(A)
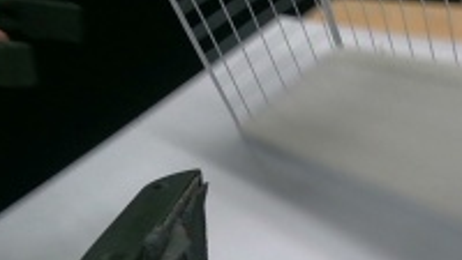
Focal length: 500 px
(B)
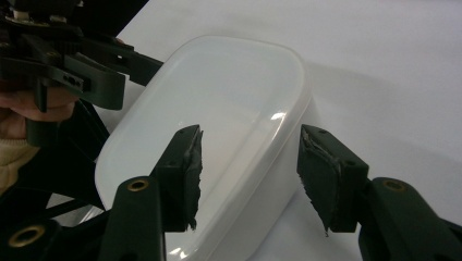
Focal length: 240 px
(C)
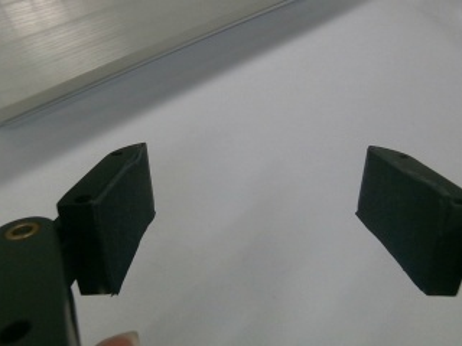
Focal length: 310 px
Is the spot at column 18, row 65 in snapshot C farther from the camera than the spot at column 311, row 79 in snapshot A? No
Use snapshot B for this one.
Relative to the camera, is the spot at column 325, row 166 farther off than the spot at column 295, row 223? No
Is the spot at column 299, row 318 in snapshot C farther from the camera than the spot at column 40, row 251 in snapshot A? No
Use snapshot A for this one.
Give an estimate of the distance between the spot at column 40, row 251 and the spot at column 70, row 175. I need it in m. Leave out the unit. 0.113
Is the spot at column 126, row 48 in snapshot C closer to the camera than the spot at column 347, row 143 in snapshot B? No
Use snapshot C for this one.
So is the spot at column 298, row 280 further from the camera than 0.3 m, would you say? No
